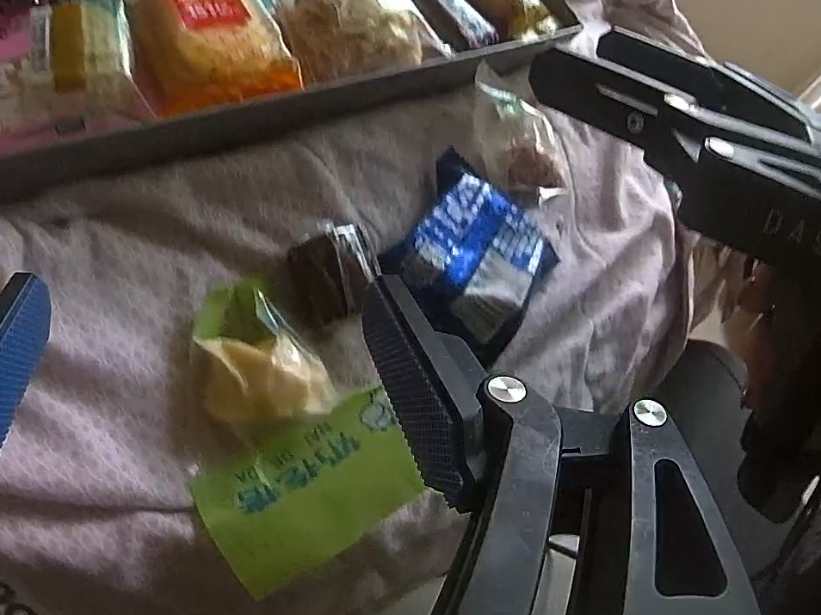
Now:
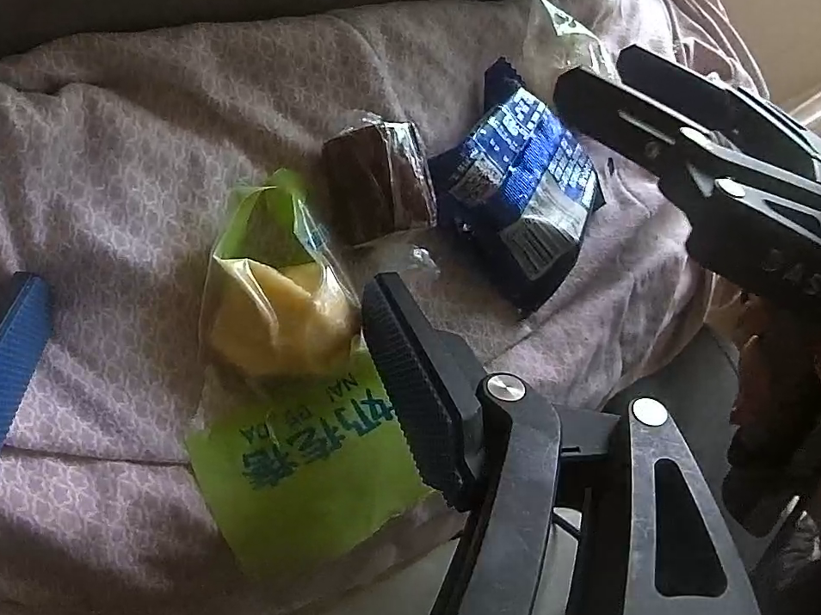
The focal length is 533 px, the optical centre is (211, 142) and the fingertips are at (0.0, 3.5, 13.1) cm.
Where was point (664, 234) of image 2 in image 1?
[629, 276]
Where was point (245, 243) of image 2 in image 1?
[224, 329]
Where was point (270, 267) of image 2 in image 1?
[239, 341]
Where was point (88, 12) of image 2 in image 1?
[82, 165]
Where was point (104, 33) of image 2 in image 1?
[97, 177]
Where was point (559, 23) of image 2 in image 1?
[503, 107]
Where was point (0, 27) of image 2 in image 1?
[14, 181]
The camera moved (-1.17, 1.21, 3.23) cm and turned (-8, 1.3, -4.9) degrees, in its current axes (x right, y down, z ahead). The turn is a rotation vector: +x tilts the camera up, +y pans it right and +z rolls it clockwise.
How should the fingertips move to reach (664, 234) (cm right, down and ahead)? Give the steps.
Match in image 1: (629, 276)
Lens distortion: too large to triangulate
Depth by eye: about 16.4 cm
Right of the camera: about 19.5 cm
Down from the camera: about 3.9 cm
From the fingertips = (right, down, depth) - fingertips = (19.5, 3.9, 16.4) - (0.0, 3.5, 13.1) = (19.5, 0.4, 3.3) cm
Between the fingers? no
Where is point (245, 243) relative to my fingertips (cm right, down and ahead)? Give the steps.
Match in image 1: (224, 329)
Lens distortion: small
Without the rotation = (224, 329) rotated by (8, -1.3, 4.9) degrees = (199, 249)
Shift in x = 199 - 245 = -46 px
Pixels from centre = 199 - 211 = -12 px
Depth = (focal length * move right - pixels from centre * move ahead) / shift = (533 * (-1.17) - (-12) * 3.23) / (-46) = (-623.61 - (-38.76)) / (-46) = -584.85 / (-46) = 12.7 cm
Right of the camera = (x - centre x) * depth / focal length = (245 - 211) * 12.7 / 533 = 0.8 cm
Down from the camera = (y - centre y) * depth / focal length = (243 - 142) * 12.7 / 533 = 2.4 cm
From the fingertips = (right, down, depth) - fingertips = (0.8, 2.4, 12.7) - (0.0, 3.5, 13.1) = (0.8, -1.1, -0.4) cm
Between the fingers? maybe
